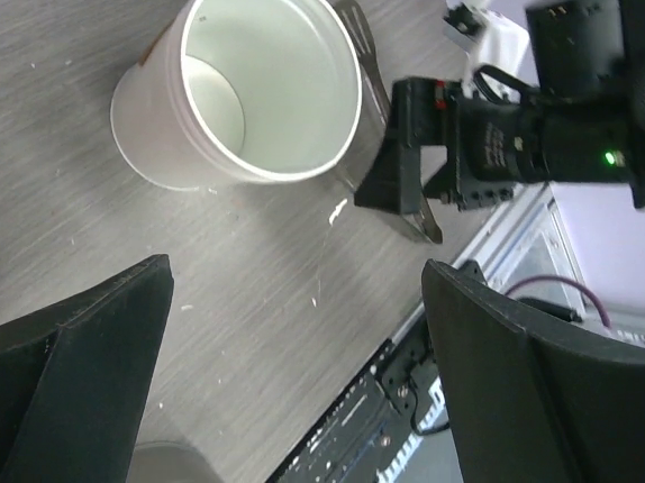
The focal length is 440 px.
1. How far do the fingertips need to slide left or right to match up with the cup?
Left by 0.047 metres.
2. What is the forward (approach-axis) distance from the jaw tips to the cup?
About 0.223 metres.
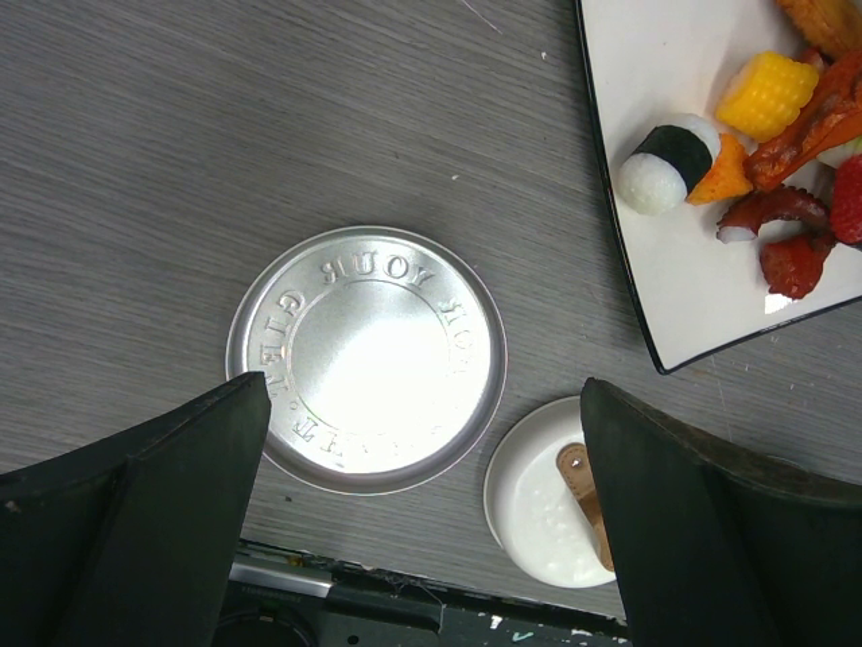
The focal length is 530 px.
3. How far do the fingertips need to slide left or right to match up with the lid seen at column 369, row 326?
Left by 0.029 metres.
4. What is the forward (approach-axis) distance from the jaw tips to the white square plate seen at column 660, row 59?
About 0.179 metres.
